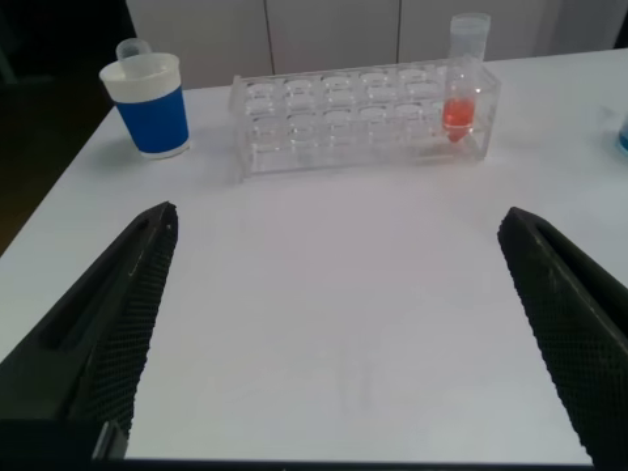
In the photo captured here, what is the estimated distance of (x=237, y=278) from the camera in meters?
0.314

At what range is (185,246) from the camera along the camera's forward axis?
0.344m

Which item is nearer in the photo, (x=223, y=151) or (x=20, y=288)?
(x=20, y=288)

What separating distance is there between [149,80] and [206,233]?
16.5 centimetres

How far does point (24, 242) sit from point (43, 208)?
48 mm

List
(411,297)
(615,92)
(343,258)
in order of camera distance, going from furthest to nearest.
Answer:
(615,92) → (343,258) → (411,297)

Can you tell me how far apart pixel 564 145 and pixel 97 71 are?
3294 millimetres

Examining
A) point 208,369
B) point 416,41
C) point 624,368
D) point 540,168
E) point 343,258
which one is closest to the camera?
point 624,368

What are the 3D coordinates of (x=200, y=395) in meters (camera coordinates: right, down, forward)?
(-0.067, 0.094, 0.246)

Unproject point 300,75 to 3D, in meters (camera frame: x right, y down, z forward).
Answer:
(-0.014, -0.158, 0.416)

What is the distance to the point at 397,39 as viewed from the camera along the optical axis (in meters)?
1.310

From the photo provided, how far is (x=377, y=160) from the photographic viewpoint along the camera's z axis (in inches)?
16.28

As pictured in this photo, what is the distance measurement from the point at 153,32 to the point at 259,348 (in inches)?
42.64

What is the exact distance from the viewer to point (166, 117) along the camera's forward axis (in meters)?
0.426

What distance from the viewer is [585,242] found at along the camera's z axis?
0.318 metres

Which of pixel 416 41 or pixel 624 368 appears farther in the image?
pixel 416 41

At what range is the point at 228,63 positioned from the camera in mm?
1268

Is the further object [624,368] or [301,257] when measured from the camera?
[301,257]

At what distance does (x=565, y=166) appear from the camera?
1.285 ft

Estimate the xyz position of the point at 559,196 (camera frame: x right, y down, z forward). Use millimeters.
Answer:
(205, -32, 359)

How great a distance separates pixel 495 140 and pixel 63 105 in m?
2.850

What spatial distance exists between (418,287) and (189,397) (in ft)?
0.541

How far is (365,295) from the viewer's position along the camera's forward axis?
29.4 cm
